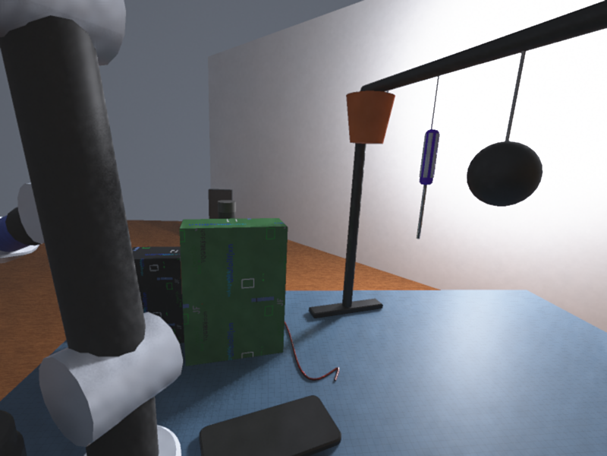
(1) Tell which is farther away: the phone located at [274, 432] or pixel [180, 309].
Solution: Pixel [180, 309].
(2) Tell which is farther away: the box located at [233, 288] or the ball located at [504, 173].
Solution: The box.
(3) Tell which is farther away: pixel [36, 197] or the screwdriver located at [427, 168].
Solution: The screwdriver located at [427, 168].
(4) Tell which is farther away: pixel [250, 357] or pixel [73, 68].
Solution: Pixel [250, 357].
